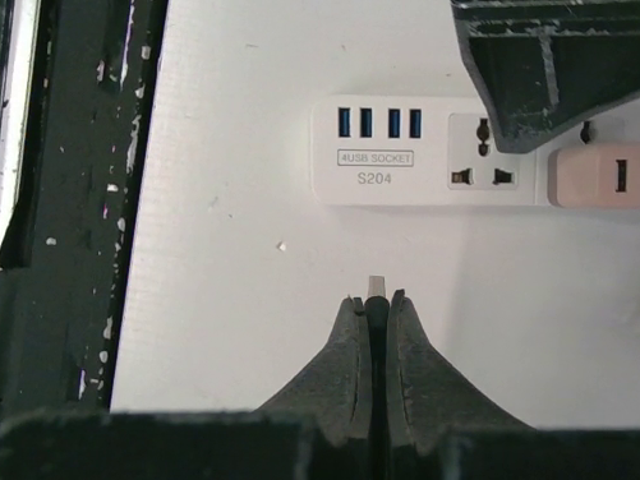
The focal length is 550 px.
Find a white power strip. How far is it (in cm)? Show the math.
Location: (406, 152)
Edge pixels: (436, 204), (437, 97)
Span in pixels = sqrt((437 - 436)^2 + (204 - 97)^2) = 107 px
Actual span ≈ 4.7 cm
Distance from the camera = focal length * actual span / span in pixels = 550 * 4.7 / 107 = 24.2 cm
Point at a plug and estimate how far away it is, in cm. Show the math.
Location: (609, 175)
Edge pixels: (619, 143), (619, 207)
Span in pixels = 207 - 143 = 64 px
Actual span ≈ 2.4 cm
Distance from the camera = focal length * actual span / span in pixels = 550 * 2.4 / 64 = 20.6 cm
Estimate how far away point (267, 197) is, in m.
0.269
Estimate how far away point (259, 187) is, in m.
0.268
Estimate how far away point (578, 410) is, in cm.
30.8
